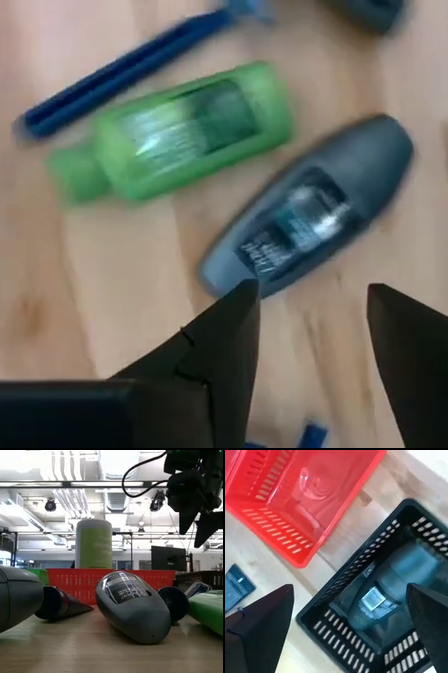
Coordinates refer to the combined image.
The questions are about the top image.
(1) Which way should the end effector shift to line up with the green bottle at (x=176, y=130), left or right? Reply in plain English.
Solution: The lateral correction needed for the green bottle at (x=176, y=130) is to the left.
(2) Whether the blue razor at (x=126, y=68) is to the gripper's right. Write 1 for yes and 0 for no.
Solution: 0
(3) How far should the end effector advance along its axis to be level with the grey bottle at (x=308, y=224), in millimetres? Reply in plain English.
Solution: For the fingertips to be even with the grey bottle at (x=308, y=224), the arm must advance 65 millimetres.
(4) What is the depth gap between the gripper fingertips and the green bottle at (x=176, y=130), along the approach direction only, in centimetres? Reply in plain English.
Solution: The green bottle at (x=176, y=130) lies ahead of the gripper tips, along the gripper axis, by 6.3 centimetres.
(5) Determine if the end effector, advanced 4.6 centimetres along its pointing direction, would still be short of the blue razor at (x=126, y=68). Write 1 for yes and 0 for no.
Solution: 1
